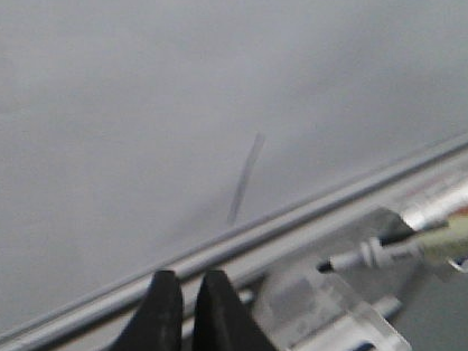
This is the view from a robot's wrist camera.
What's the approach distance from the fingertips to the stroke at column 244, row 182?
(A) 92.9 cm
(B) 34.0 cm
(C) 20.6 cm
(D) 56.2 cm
C
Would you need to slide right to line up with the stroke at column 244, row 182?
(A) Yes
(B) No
A
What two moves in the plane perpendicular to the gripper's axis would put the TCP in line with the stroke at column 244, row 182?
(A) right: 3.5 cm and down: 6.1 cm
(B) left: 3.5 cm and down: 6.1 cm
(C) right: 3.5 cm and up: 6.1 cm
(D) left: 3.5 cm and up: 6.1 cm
A
